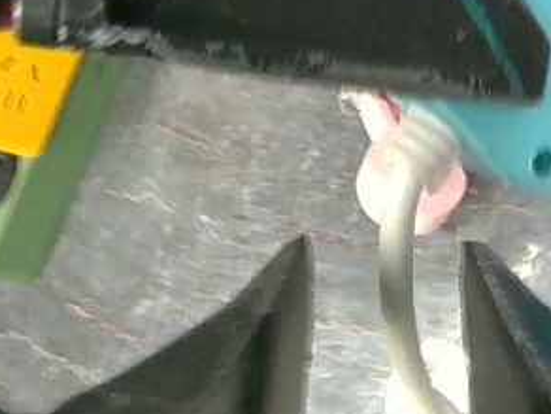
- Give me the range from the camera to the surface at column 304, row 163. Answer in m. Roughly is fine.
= 0.31
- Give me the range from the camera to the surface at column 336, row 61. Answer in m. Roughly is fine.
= 0.11
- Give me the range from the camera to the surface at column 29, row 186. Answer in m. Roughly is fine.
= 0.36
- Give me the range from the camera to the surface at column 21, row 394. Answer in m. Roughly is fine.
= 0.38
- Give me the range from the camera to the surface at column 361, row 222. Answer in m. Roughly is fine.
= 0.29
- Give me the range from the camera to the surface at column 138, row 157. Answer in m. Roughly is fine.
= 0.36
